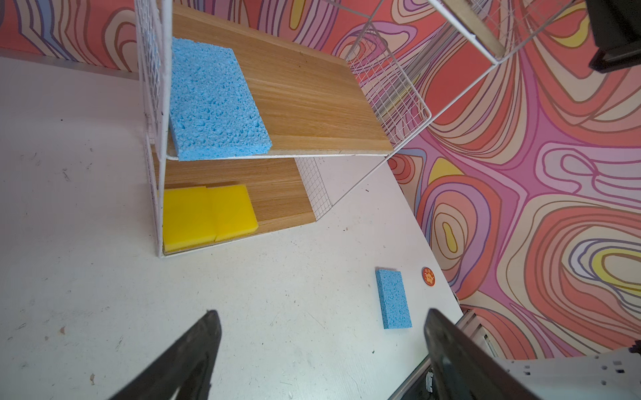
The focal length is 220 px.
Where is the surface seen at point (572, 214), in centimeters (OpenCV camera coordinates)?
(57.9, 3.9, 51.9)

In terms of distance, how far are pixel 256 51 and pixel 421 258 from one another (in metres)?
0.652

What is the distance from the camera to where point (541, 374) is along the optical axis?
12.78 inches

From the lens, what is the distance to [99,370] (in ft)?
0.872

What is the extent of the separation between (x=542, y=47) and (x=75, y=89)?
0.980m

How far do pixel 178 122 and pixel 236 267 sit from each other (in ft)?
0.933

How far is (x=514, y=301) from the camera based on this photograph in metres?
0.619

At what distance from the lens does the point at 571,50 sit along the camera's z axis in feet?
1.642

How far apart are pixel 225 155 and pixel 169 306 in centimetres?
26.6

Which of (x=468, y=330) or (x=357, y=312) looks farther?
(x=468, y=330)

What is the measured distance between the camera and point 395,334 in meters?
0.510

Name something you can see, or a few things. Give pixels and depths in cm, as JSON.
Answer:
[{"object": "small orange disc", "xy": [429, 276], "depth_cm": 65.7}]

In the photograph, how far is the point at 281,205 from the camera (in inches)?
19.19

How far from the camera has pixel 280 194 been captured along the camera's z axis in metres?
0.499

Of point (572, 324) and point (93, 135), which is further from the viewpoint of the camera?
point (572, 324)

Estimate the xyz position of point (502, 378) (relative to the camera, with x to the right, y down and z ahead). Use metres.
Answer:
(0.049, 0.046, 0.061)

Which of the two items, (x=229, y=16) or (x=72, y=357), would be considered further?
(x=229, y=16)

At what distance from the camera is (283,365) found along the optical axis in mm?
367
